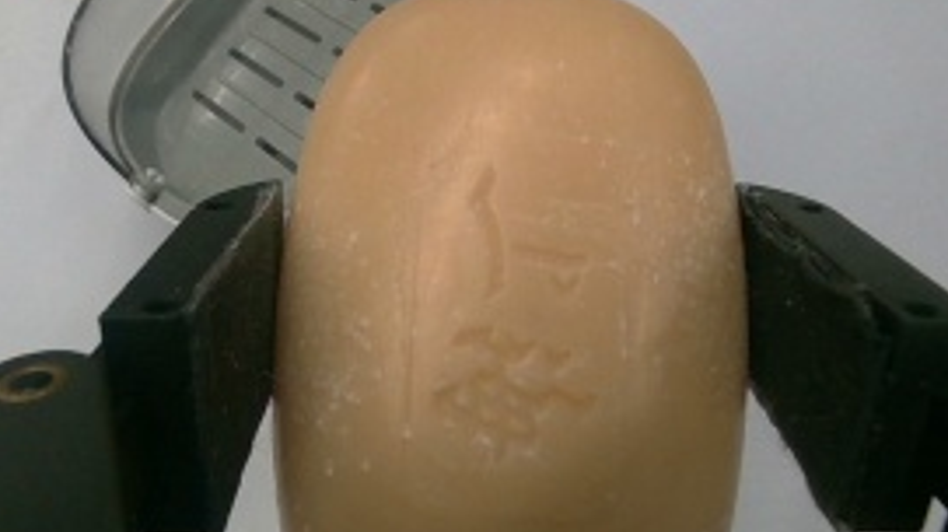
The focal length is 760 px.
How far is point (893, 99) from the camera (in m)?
0.225
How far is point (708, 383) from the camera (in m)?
0.088
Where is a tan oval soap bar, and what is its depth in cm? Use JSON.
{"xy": [512, 306], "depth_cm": 8.3}
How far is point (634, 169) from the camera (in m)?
0.090
